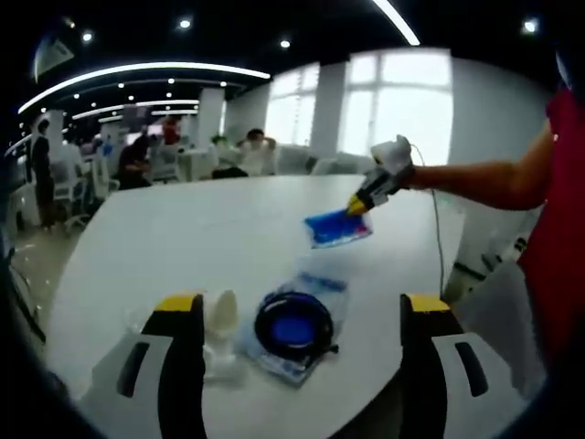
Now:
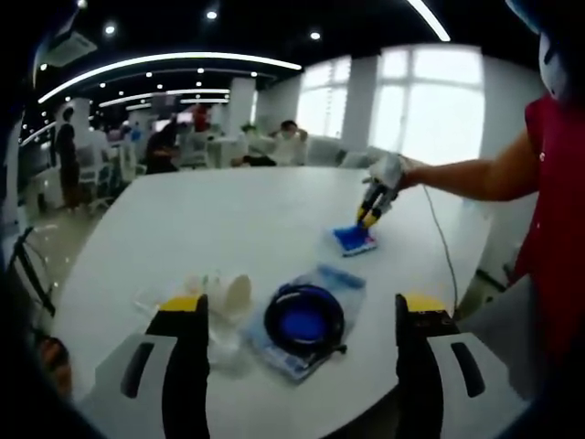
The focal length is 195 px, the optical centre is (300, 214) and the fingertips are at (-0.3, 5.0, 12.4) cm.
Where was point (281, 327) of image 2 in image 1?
[273, 335]
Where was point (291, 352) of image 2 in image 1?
[286, 357]
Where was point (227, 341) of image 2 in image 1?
[221, 354]
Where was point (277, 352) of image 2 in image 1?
[273, 359]
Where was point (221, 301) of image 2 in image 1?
[209, 317]
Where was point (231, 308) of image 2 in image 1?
[220, 324]
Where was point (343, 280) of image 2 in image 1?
[326, 284]
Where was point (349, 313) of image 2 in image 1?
[336, 315]
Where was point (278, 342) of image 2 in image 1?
[272, 349]
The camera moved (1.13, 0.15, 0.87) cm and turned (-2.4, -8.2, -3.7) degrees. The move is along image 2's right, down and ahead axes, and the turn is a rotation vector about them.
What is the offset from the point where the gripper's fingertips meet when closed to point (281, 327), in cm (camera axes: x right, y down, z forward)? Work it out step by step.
In image 1: (273, 335)
Lens distortion: too large to triangulate
Depth: about 23.3 cm
Right of the camera: about -2.5 cm
Down from the camera: about 15.5 cm
From the fingertips = (right, down, depth) - fingertips = (-2.5, 15.5, 23.3) - (-0.3, 5.0, 12.4) = (-2.2, 10.5, 10.9) cm
Between the fingers? no
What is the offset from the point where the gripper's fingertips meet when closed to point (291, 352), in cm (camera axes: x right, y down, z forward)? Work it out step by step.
In image 1: (286, 357)
Lens distortion: too large to triangulate
Depth: about 19.9 cm
Right of the camera: about -1.2 cm
Down from the camera: about 17.3 cm
From the fingertips = (right, down, depth) - fingertips = (-1.2, 17.3, 19.9) - (-0.3, 5.0, 12.4) = (-0.9, 12.3, 7.5) cm
Between the fingers? no
